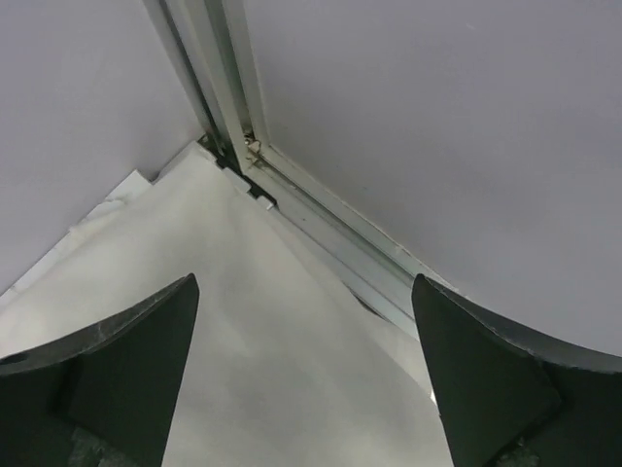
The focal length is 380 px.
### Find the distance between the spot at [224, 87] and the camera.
7.6 inches

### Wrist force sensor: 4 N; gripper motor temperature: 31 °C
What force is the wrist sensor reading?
4 N

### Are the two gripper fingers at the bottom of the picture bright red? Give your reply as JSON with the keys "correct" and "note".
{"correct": false, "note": "The gripper fingers are black, not bright red."}

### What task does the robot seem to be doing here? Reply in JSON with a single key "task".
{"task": "unclear, but possibly handling or reaching toward the white cloth-like material"}

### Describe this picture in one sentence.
Two dark gripper fingers are seen over a white sheet-like surface, next to a corner where metal framing meets plain grey panels.

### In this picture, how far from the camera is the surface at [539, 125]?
3.9 inches

